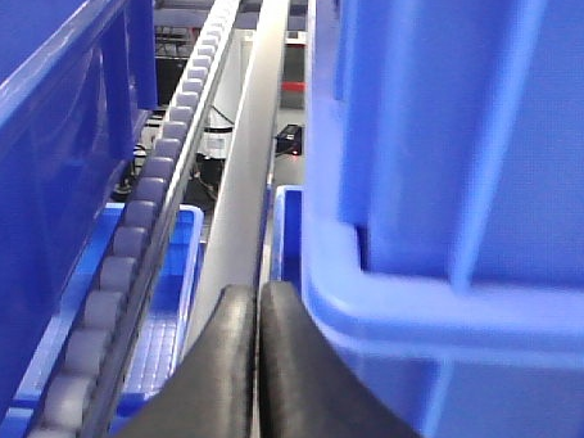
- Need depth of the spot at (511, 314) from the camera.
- 0.201 m
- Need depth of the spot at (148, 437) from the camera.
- 0.070 m
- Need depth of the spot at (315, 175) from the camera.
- 0.237 m
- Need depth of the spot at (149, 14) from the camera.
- 0.567 m
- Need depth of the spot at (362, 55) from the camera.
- 0.196 m
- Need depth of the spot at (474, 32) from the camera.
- 0.171 m
